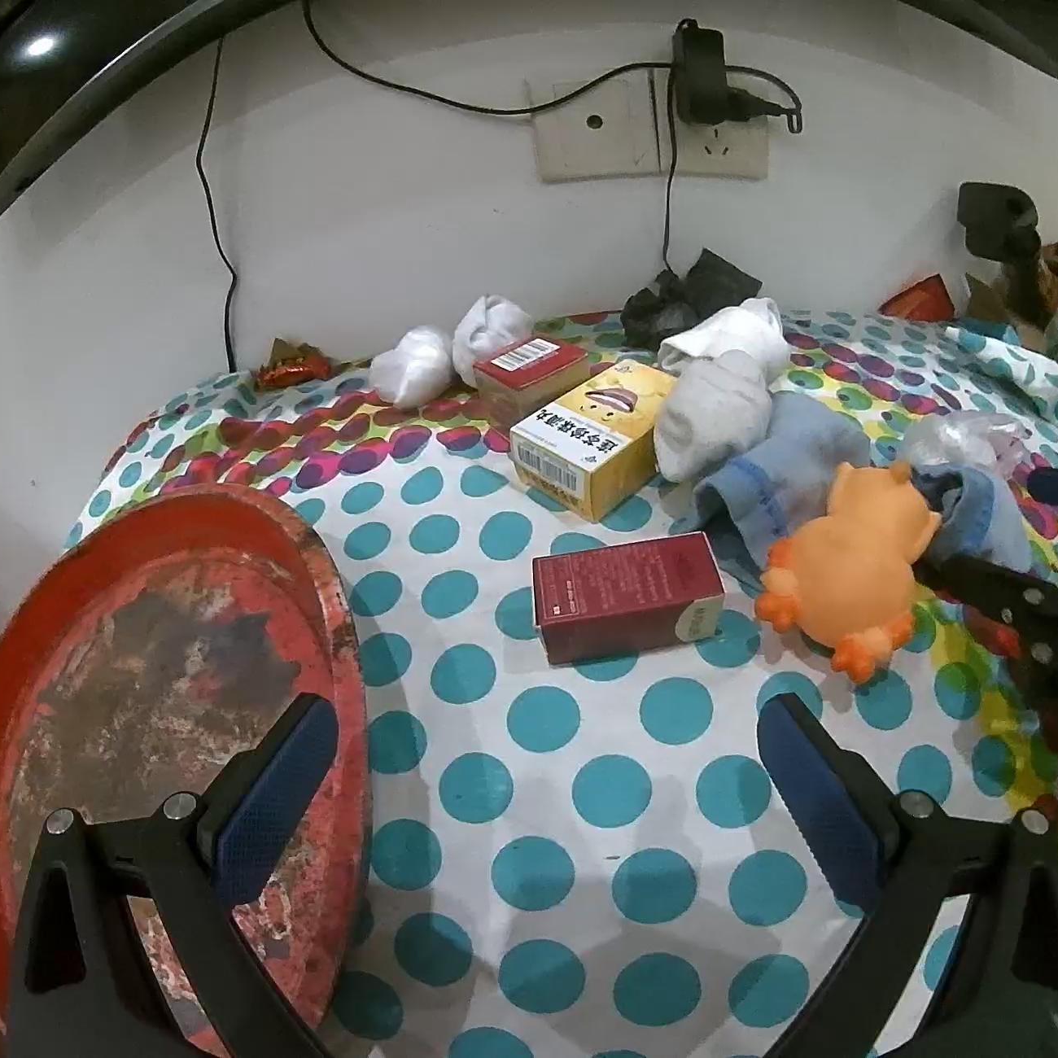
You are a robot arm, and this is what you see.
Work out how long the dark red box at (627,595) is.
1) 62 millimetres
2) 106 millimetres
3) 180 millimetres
1)
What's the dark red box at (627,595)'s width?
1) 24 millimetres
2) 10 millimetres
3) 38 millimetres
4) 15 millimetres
3)
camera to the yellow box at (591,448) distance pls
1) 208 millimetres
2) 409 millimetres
1)
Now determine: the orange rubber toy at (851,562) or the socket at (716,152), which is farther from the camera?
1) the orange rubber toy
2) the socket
2)
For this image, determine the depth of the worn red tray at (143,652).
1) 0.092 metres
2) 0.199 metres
2)
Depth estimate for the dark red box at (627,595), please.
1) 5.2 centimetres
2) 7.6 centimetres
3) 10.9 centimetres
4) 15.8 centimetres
4)
